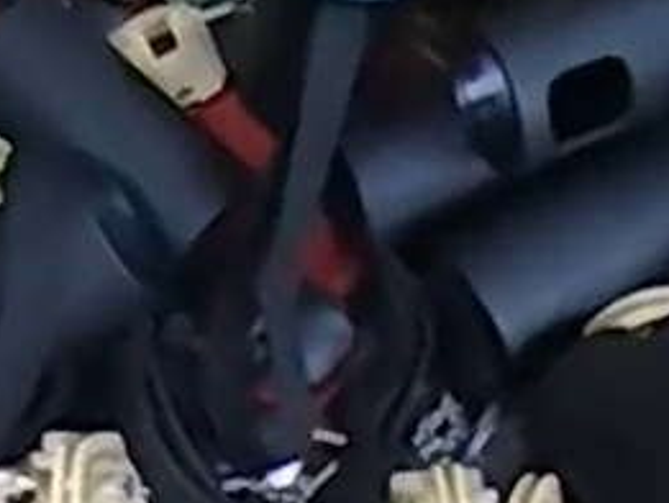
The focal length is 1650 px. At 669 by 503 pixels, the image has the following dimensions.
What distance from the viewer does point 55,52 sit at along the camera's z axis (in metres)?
0.355

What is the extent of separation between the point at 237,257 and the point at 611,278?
0.073 m

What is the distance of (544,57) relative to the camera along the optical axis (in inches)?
11.74

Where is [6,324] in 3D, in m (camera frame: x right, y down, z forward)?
(-0.057, 0.013, 0.286)

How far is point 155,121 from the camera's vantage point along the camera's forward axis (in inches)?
13.86

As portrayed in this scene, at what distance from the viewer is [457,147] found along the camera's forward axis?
32.8 cm

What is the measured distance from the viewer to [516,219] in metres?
0.321

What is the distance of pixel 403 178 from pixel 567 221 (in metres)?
0.033

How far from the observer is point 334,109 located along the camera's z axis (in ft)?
0.992

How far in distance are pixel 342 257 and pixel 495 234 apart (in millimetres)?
39

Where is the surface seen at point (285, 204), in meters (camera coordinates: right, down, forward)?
(-0.009, -0.009, 0.302)

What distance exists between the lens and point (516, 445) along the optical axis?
0.311 m

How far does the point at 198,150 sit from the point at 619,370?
104 mm

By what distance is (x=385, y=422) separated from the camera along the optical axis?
1.030 ft

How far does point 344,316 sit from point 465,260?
3.0 cm

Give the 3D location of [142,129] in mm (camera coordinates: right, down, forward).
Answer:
(-40, -26, 348)

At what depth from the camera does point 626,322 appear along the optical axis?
31.2 cm

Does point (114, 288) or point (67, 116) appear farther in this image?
point (67, 116)

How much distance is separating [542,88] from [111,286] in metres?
0.085
